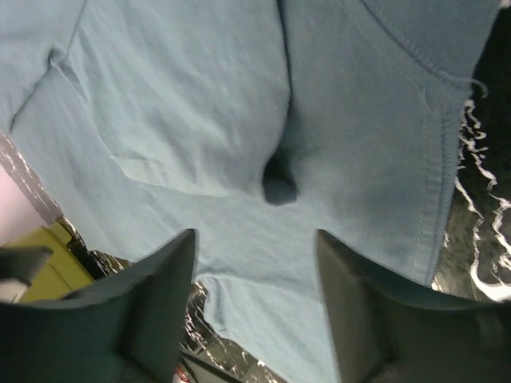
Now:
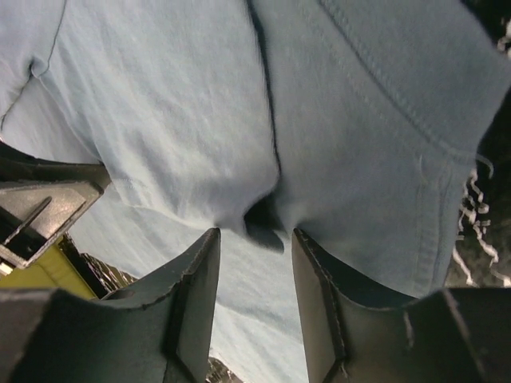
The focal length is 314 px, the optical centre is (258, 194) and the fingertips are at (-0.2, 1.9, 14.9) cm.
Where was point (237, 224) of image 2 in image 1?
[254, 190]
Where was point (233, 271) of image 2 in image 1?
[249, 240]
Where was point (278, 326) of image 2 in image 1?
[294, 289]
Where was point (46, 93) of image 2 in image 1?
[63, 83]
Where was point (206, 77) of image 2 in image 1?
[227, 45]
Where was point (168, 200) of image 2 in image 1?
[188, 171]
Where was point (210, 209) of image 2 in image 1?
[227, 177]
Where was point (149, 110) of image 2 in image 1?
[169, 85]
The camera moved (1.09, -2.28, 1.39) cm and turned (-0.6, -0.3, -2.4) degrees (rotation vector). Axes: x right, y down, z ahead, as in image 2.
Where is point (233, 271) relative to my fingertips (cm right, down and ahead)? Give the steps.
Same point in image 1: (249, 240)
Lens distortion: small
With the camera's turn undone = (249, 240) rotated by (0.6, 0.3, 2.4) degrees = (249, 236)
Shift in y = 236 - 271 = -35 px
Pixels from centre = 236 - 194 = 42 px
Depth = (focal length * move down - pixels from centre * move ahead) / shift = (314 * (-2.28) - 42 * 1.39) / (-35) = (-715.92 - 58.38) / (-35) = -774.3 / (-35) = 22.1 cm
Right of the camera = (x - centre x) * depth / focal length = (233 - 258) * 22.1 / 314 = -1.8 cm
Down from the camera = (y - centre y) * depth / focal length = (271 - 194) * 22.1 / 314 = 5.4 cm
Offset = (right, down, depth) - fingertips = (-1.8, 5.4, 22.1) - (-0.2, 1.9, 14.9) = (-1.6, 3.5, 7.2) cm
Between the fingers? no
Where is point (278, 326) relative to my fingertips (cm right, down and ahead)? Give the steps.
Same point in image 1: (294, 289)
Lens distortion: small
With the camera's turn undone = (294, 289) rotated by (0.6, 0.3, 2.4) degrees = (292, 287)
Shift in y = 287 - 326 = -39 px
Pixels from centre = 287 - 194 = 93 px
Depth = (focal length * move down - pixels from centre * move ahead) / shift = (314 * (-2.28) - 93 * 1.39) / (-39) = (-715.92 - 129.27) / (-39) = -845.19 / (-39) = 21.7 cm
Right of the camera = (x - centre x) * depth / focal length = (278 - 258) * 21.7 / 314 = 1.4 cm
Down from the camera = (y - centre y) * depth / focal length = (326 - 194) * 21.7 / 314 = 9.1 cm
Offset = (right, down, depth) - fingertips = (1.4, 9.1, 21.7) - (-0.2, 1.9, 14.9) = (1.6, 7.2, 6.8) cm
Between the fingers? no
